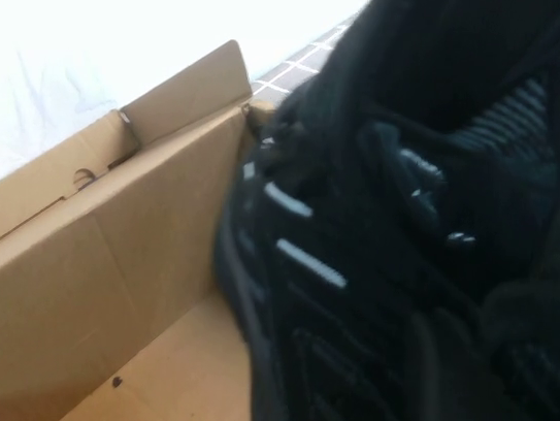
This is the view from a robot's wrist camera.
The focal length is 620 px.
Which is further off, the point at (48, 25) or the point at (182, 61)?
point at (182, 61)
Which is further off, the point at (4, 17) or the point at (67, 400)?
point at (4, 17)
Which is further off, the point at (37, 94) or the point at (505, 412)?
point at (37, 94)
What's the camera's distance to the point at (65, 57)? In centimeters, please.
51.7
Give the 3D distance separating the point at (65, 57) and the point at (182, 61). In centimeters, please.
12.4
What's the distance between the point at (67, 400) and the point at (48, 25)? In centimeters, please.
29.0
